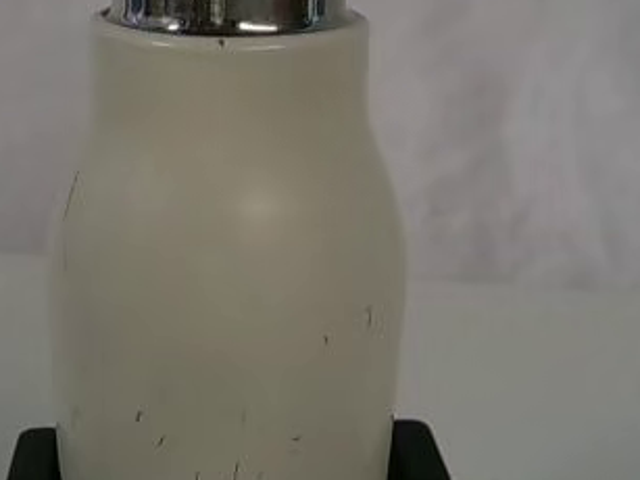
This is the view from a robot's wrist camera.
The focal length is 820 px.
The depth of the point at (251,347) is 13cm.
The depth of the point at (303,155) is 13cm.
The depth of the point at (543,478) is 35cm.
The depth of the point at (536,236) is 57cm.
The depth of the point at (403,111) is 53cm.
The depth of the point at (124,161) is 13cm.
